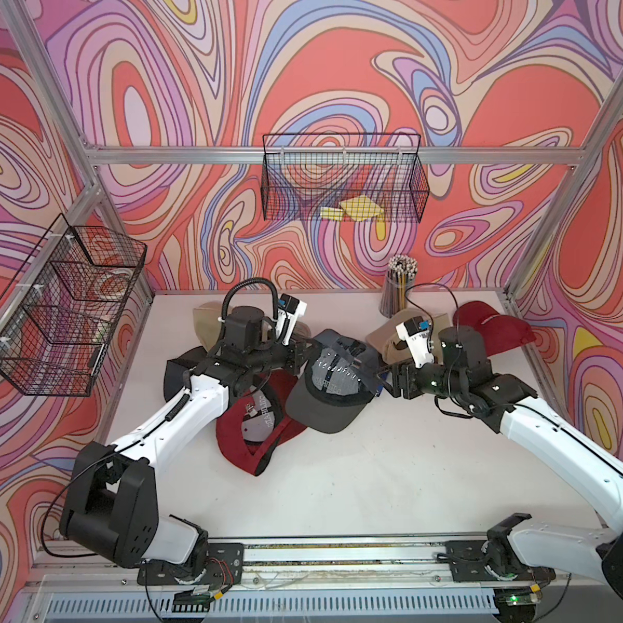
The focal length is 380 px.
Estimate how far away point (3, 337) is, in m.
0.641
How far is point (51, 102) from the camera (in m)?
0.793
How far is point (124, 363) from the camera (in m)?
1.116
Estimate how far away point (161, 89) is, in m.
0.823
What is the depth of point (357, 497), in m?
0.844
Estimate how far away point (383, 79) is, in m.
0.820
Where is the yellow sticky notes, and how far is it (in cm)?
(359, 207), 92.3 cm
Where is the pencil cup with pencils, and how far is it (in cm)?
(399, 280), 104.6 cm
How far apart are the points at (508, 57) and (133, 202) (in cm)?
94.3
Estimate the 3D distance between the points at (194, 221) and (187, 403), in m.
0.694
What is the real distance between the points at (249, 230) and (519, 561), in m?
0.976
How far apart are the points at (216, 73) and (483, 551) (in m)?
1.122
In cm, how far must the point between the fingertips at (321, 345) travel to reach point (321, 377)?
15.0
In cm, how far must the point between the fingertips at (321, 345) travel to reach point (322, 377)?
15.0
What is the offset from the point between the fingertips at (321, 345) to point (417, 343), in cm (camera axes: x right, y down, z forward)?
17.8, -0.8, -8.8
